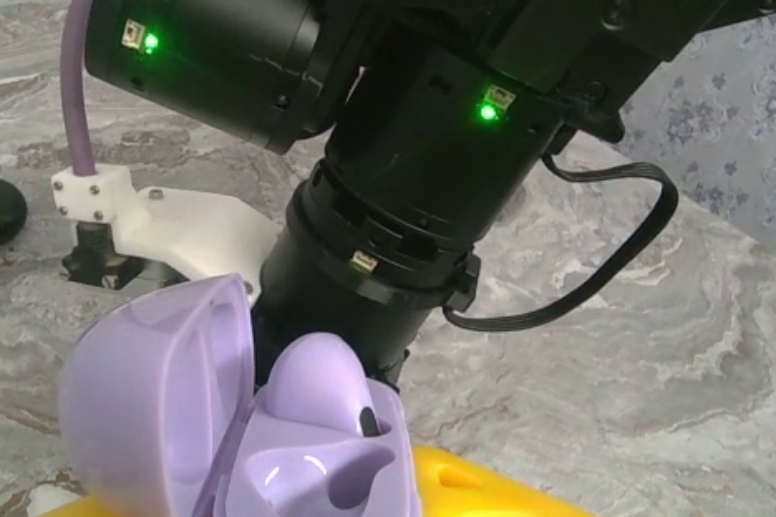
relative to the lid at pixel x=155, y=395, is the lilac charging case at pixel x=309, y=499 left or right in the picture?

Right

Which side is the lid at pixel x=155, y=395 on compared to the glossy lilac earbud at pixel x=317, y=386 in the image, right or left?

Left

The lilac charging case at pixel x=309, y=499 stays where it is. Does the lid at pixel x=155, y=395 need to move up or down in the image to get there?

Down

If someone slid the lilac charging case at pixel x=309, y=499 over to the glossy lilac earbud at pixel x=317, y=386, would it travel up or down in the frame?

Up

